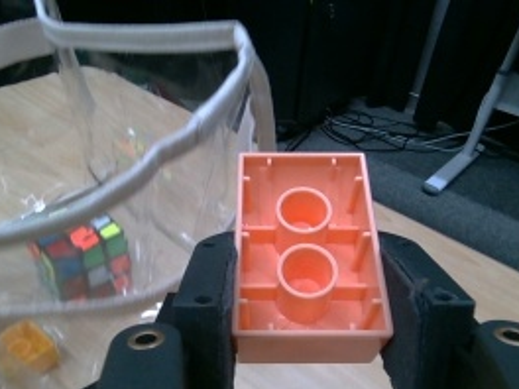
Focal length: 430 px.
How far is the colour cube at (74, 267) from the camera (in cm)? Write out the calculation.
Real size ≈ 6.0 cm
Endpoints: (43, 279), (126, 249)
Size in pixels = √((126 − 43)² + (279 − 249)²) = 88 px
Distance = focal length × real size / size in pixels = 430 × 6.0 / 88 = 29.3 cm
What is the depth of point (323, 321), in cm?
9.3
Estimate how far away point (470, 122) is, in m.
1.95
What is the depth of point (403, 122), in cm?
205.5
